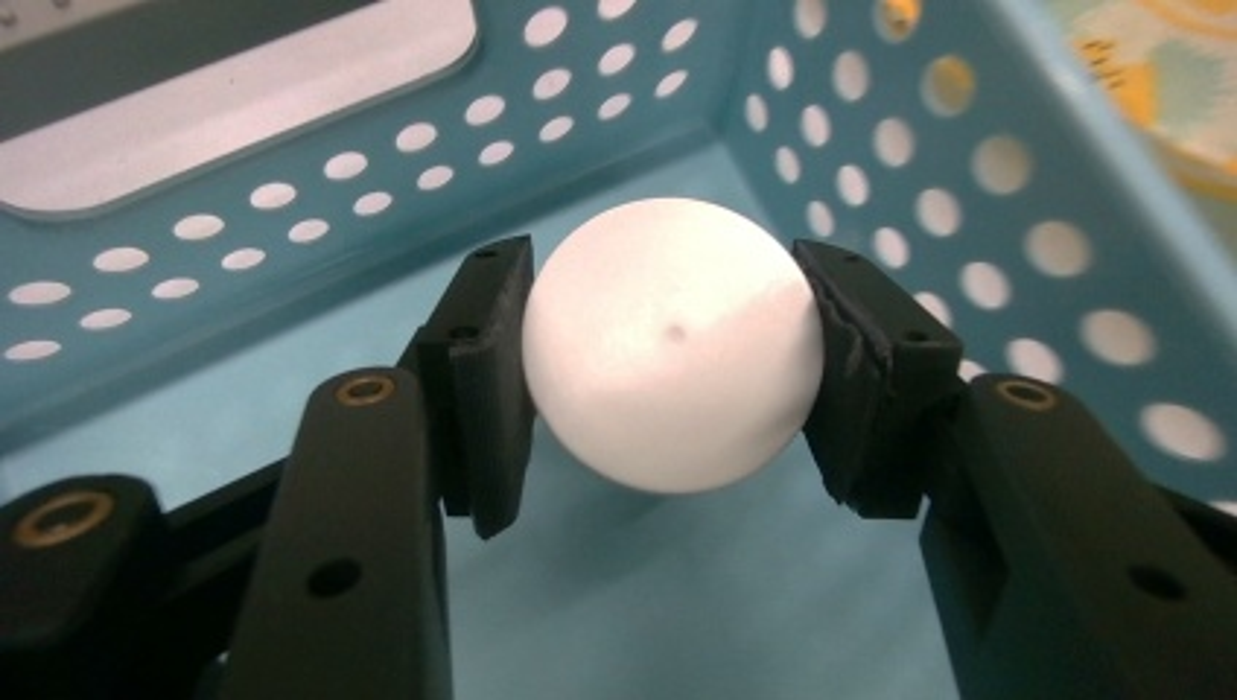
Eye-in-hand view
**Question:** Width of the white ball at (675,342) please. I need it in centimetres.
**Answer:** 3.8

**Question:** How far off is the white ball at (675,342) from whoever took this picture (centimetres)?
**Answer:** 7.5

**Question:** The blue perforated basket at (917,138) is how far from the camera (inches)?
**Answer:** 4.3

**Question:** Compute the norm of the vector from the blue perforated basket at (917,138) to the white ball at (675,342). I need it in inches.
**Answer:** 2.6

